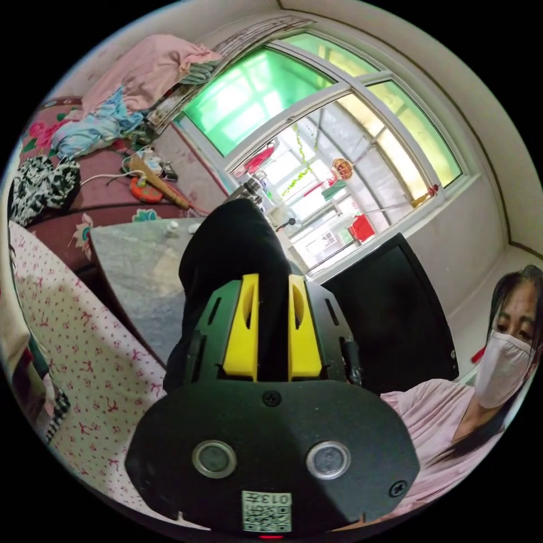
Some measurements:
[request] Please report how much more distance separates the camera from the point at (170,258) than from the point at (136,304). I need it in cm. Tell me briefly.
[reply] By about 12.7 centimetres.
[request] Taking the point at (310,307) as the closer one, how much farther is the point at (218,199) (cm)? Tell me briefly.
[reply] 71.9 centimetres more distance.
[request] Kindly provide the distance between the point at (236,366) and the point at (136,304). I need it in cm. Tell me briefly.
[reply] Roughly 41.3 centimetres in a straight line.
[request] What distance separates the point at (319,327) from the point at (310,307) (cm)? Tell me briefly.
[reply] Estimated: 1.5 centimetres.
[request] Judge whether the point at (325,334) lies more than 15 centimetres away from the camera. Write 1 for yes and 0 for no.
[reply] 0
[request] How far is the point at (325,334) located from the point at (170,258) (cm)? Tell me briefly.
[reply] Somewhere around 50.9 centimetres.
